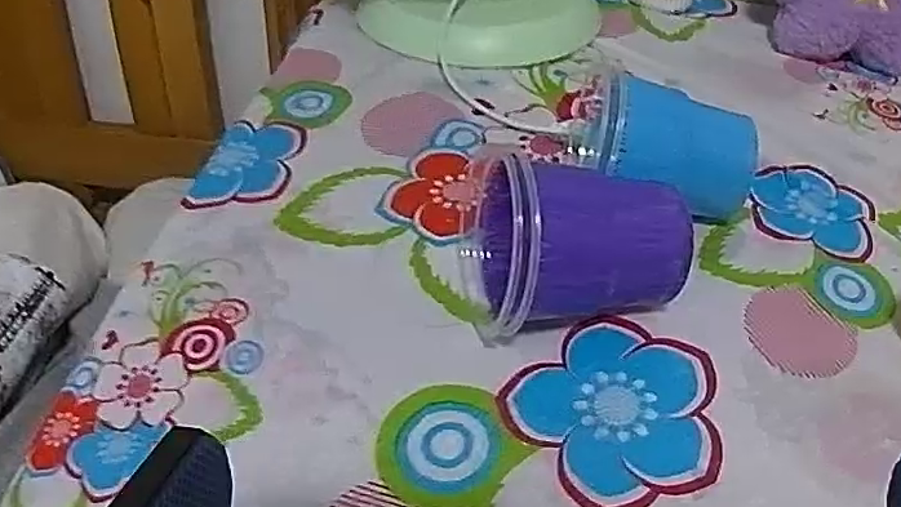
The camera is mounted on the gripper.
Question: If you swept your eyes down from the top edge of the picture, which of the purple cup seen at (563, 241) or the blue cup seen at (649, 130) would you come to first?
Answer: The blue cup

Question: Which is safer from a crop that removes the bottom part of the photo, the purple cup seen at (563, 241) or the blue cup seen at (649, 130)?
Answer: The blue cup

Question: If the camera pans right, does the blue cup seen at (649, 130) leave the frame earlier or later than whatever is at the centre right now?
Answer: Later

